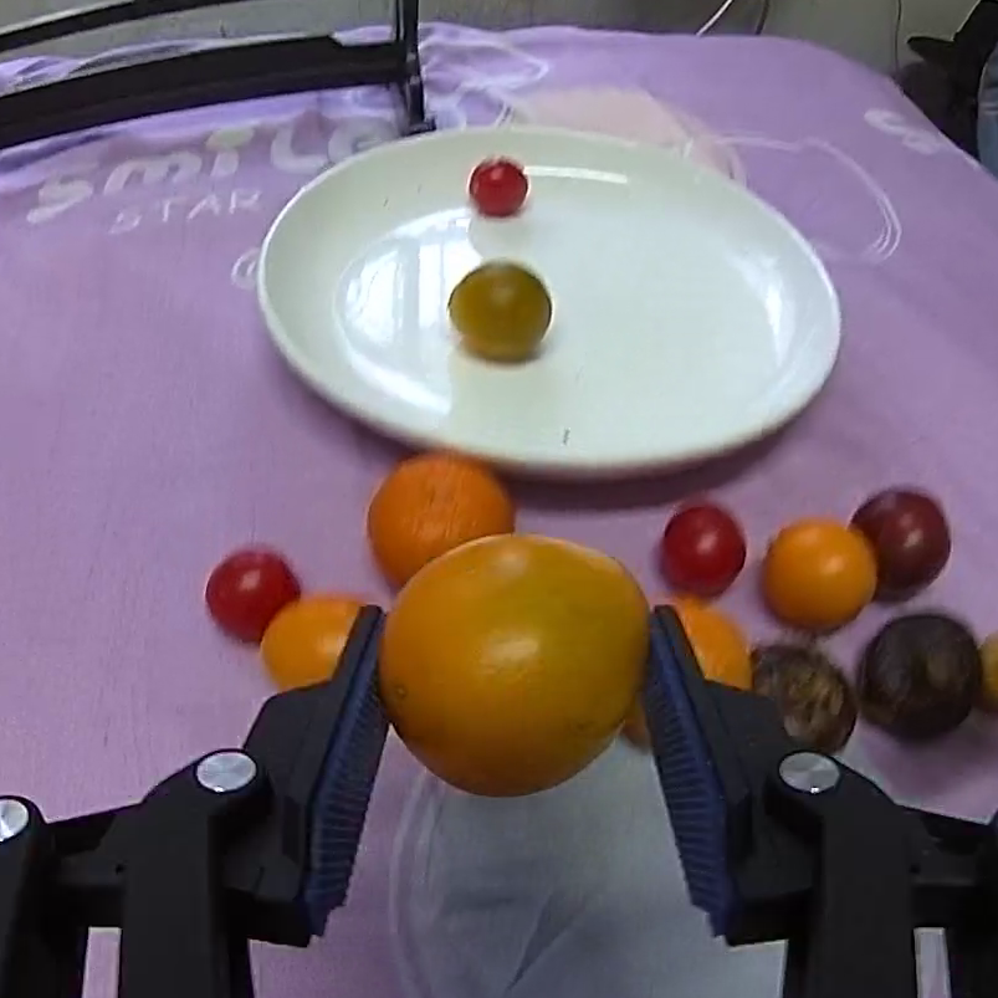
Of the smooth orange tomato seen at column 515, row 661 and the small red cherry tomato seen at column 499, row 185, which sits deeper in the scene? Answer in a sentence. My answer is the small red cherry tomato.
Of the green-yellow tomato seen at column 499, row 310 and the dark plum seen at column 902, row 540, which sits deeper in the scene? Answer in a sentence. My answer is the green-yellow tomato.
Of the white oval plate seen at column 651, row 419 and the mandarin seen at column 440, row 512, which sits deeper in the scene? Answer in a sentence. My answer is the white oval plate.
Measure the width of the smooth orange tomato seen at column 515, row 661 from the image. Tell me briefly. About 0.037 m across.
